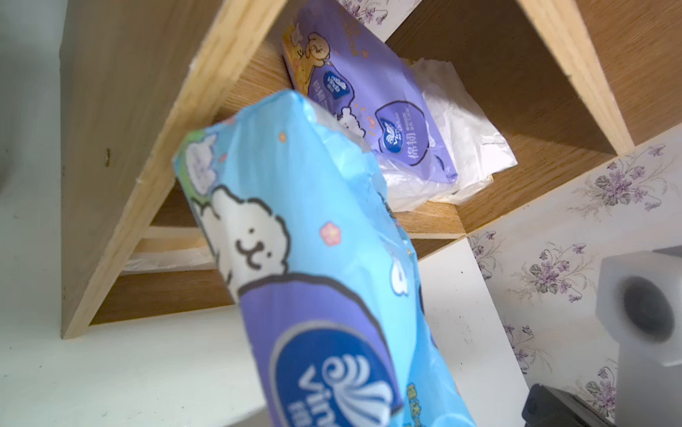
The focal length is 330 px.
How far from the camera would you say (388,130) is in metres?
0.22

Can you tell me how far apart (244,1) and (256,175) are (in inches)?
1.34

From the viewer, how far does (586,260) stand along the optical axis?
2.238 feet

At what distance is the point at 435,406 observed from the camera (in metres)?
0.10

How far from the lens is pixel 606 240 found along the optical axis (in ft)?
2.17

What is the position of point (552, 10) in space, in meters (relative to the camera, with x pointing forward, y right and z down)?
(0.100, 0.064, -0.057)

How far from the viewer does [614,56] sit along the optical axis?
0.27 metres

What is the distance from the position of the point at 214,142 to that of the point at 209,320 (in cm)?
27.8

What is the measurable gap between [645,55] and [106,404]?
1.557ft

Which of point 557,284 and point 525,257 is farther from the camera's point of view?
point 525,257

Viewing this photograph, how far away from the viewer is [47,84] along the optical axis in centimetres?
31.2

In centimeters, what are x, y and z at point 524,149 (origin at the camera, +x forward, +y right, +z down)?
(31.5, 17.5, -5.7)

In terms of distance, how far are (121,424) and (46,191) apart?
18.1 centimetres

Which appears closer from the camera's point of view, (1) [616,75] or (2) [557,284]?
(1) [616,75]

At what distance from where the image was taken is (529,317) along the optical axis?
2.451ft

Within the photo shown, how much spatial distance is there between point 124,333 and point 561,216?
2.641 feet

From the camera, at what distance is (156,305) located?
272 mm

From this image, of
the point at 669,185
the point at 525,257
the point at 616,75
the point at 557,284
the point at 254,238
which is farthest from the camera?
the point at 525,257

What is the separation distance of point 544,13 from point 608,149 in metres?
0.23

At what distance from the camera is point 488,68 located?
0.34m

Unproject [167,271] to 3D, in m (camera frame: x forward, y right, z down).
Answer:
(0.287, -0.148, 0.047)

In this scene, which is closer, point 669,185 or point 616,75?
point 616,75

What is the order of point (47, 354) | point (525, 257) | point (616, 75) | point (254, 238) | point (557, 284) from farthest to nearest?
point (525, 257) → point (557, 284) → point (616, 75) → point (47, 354) → point (254, 238)
